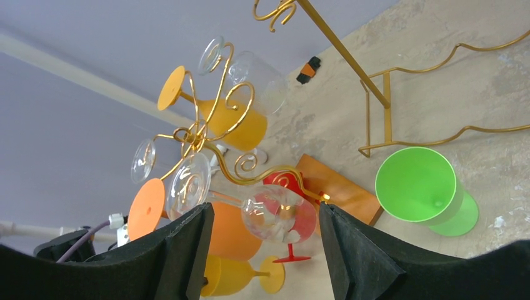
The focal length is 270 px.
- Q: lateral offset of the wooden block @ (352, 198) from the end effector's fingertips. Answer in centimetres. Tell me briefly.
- 15.1 cm right, approximately.
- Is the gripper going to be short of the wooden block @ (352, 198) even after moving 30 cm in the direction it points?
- no
